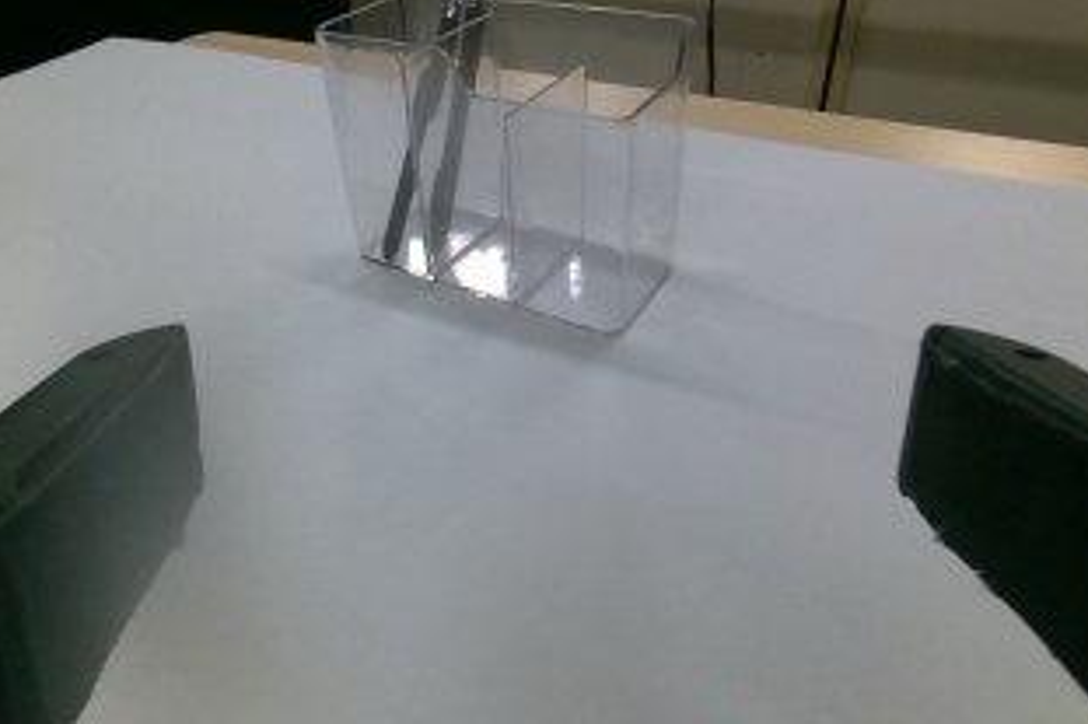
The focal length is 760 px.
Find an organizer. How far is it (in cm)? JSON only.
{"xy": [505, 117], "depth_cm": 24.9}
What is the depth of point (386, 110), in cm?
27.9
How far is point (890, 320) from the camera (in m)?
0.278
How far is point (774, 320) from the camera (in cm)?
28.3
